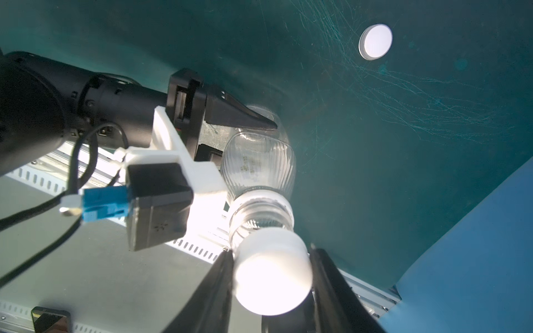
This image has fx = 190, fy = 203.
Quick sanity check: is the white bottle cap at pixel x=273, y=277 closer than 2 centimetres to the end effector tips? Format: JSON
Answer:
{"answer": true}
